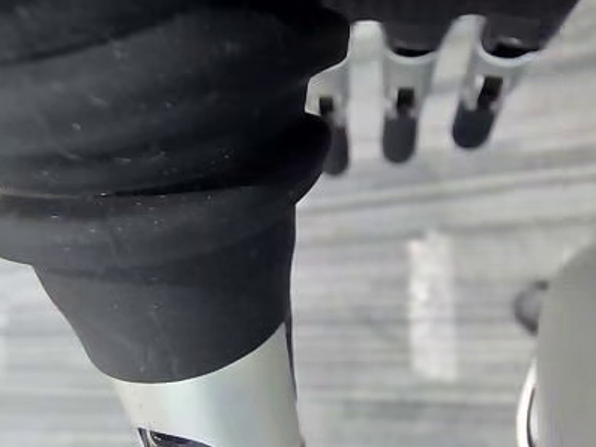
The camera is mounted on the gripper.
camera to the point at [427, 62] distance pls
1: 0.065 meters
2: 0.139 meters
2
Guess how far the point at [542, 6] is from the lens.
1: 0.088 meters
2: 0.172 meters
1
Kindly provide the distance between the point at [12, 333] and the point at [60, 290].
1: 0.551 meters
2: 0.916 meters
2
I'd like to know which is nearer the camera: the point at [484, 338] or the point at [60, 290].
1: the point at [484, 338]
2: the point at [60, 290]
2
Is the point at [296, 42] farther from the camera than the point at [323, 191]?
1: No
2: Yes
1
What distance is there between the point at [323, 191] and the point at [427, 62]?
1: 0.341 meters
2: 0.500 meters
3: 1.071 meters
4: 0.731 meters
2
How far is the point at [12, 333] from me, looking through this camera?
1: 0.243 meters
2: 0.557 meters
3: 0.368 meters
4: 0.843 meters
4
